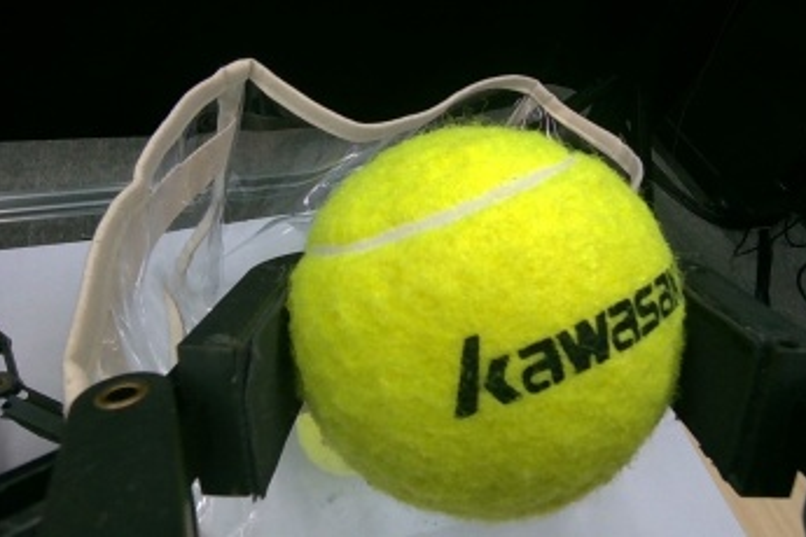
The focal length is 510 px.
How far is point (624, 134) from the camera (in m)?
1.492
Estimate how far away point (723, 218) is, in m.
1.519
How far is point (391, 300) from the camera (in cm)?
6.9
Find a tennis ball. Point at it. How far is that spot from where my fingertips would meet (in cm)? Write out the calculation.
Where the fingertips would meet: pixel (473, 295), depth ≈ 11.2 cm
Tennis ball: pixel (487, 304), depth ≈ 6.6 cm
Forward = object depth − fingertip depth = 6.6 − 11.2 = -4.6 cm
Right of the fingertips ≈ -0.2 cm
Down from the fingertips ≈ -0.2 cm
Straight-line distance = √(forward² + right² + down²) = √((-4.6)² + (-0.2)² + (-0.2)²) = 4.6 cm
